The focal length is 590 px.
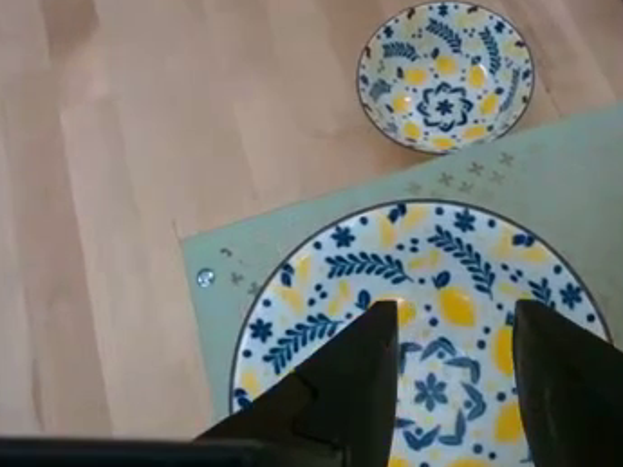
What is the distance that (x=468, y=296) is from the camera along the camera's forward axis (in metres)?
0.22

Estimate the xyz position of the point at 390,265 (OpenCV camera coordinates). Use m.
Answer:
(0.030, 0.012, 0.218)

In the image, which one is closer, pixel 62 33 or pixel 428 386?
pixel 428 386

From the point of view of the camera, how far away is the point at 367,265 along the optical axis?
0.22 m

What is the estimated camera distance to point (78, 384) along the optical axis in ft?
1.45

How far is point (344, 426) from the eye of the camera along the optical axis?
0.07 m

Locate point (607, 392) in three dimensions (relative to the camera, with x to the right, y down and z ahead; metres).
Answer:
(0.036, 0.019, 0.066)

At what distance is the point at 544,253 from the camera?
0.18 metres

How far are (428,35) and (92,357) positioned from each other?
0.34m

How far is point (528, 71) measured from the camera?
0.38m

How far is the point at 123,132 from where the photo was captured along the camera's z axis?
50.0cm

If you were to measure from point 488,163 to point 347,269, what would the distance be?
11.2 centimetres

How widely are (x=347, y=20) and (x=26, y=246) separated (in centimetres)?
31.4

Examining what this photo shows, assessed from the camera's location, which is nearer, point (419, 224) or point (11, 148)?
point (419, 224)

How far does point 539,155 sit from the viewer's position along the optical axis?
0.28 meters

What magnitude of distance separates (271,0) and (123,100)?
15.1cm

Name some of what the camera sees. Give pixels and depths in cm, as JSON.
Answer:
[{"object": "blue-and-yellow floral mini bowl", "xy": [445, 78], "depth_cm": 44.2}]

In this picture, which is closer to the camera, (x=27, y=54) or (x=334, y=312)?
(x=334, y=312)
